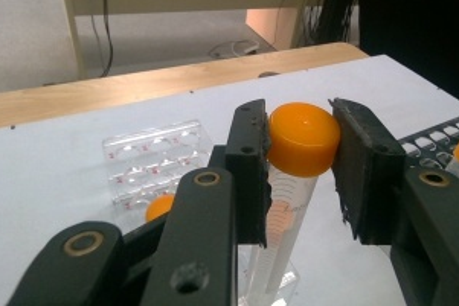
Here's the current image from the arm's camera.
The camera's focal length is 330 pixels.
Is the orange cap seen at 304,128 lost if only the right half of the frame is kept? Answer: No
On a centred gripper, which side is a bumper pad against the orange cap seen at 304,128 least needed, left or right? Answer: Left
